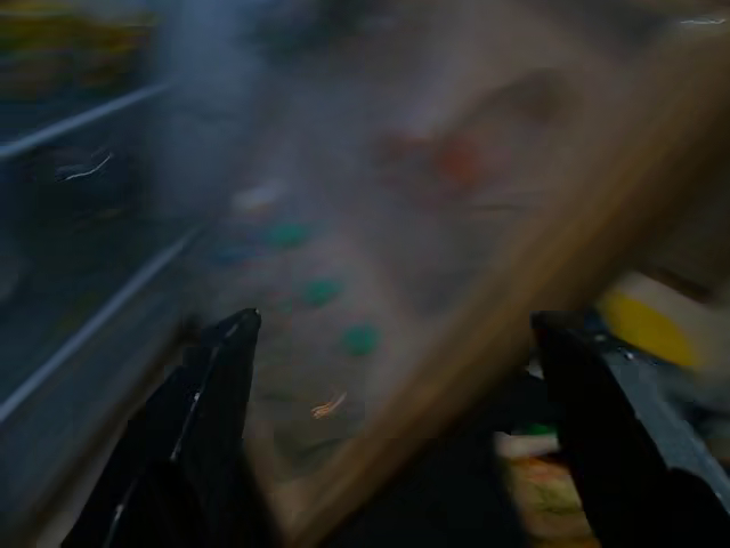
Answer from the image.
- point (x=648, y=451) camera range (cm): 6.6
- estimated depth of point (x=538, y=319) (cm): 10.6
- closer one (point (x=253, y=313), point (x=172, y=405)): point (x=172, y=405)
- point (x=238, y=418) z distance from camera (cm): 9.2
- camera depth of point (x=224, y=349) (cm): 8.8
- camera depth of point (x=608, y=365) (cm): 7.9
